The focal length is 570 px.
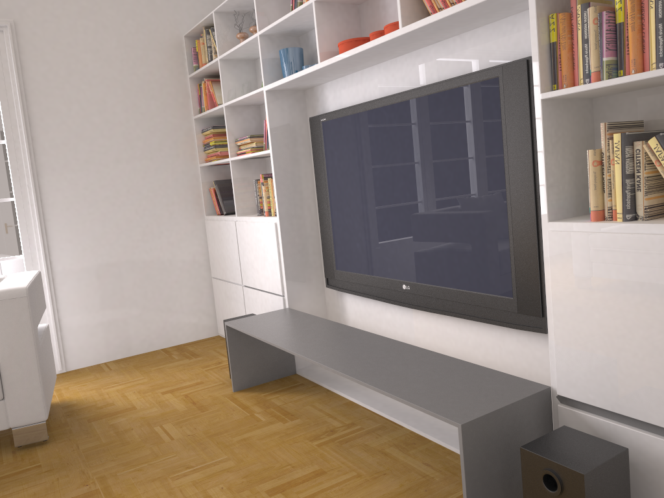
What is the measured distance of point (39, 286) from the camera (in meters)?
3.41

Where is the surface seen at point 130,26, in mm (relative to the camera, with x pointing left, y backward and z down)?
(1543, -4406, -1610)

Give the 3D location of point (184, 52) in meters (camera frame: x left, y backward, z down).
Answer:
(1.19, -4.63, -1.48)

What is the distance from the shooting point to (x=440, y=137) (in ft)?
8.54

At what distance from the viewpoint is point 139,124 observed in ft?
14.7

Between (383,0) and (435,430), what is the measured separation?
7.00ft

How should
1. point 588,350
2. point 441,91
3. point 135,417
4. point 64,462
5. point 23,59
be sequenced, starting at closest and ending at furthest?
point 588,350
point 441,91
point 64,462
point 135,417
point 23,59

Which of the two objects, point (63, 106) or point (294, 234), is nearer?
point (294, 234)

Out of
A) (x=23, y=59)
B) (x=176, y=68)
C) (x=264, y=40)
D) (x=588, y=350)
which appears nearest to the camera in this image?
(x=588, y=350)

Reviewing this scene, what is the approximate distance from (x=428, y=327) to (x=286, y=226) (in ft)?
3.84

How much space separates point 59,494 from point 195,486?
596 mm

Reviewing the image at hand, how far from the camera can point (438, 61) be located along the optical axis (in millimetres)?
2662

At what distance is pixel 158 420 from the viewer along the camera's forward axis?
317cm

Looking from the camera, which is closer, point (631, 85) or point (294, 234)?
point (631, 85)

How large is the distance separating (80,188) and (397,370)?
3.01m

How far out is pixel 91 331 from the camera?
14.2 ft

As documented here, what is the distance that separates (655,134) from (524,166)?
0.51m

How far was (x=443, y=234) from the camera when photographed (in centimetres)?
267

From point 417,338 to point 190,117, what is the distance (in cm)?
274

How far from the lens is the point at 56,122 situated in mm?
4157

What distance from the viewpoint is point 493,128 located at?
2.34 metres

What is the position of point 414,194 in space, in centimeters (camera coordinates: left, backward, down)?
(-40, -281, -21)

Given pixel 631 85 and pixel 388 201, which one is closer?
pixel 631 85
